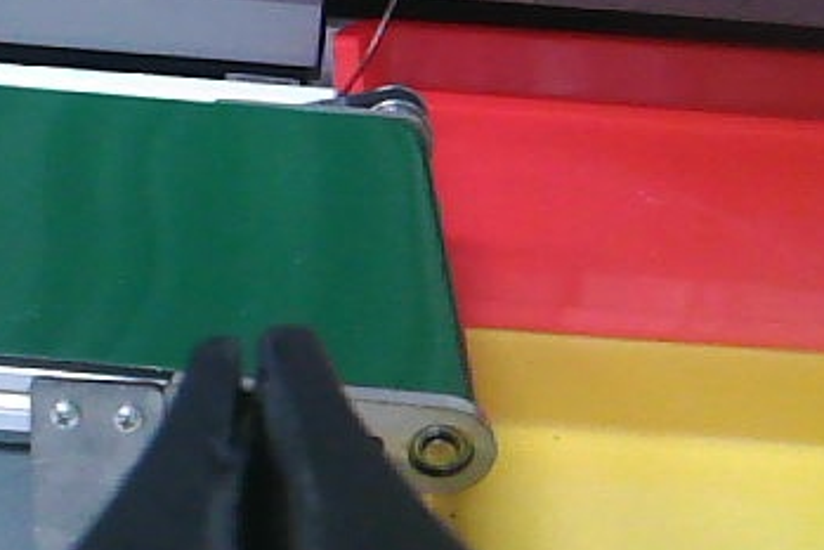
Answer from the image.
so is the red plastic tray seen at column 641, row 187 more than 30 inches from the fingertips in a straight line or what? Answer in JSON. Answer: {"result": false}
Is the red plastic tray seen at column 641, row 187 down or up from the adjoining yellow plastic tray seen at column 740, row 522, going by the image? Answer in JSON. Answer: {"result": "up"}
Looking at this image, if the gripper moves 3 inches forward, will the fingertips stop short of the adjoining yellow plastic tray seen at column 740, row 522? Answer in JSON. Answer: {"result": true}
Can you say whether the adjoining yellow plastic tray seen at column 740, row 522 must move left to come in line with the gripper, which is not moving? Answer in JSON. Answer: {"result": true}
